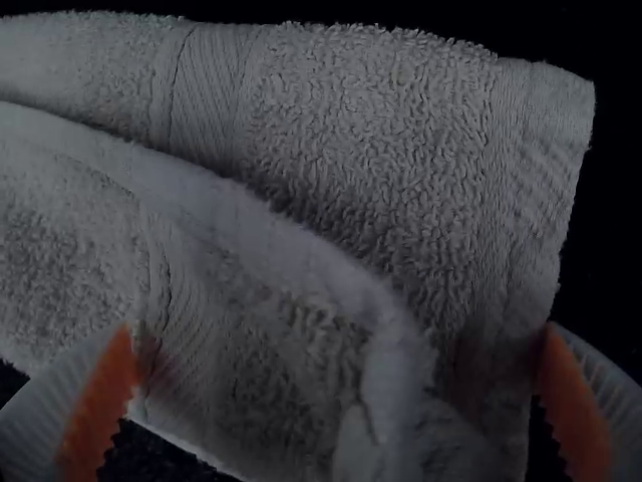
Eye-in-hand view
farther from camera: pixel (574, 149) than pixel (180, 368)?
Nope.
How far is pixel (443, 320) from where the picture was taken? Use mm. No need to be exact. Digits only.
107
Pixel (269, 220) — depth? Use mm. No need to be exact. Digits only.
111
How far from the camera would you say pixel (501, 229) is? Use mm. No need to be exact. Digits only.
102
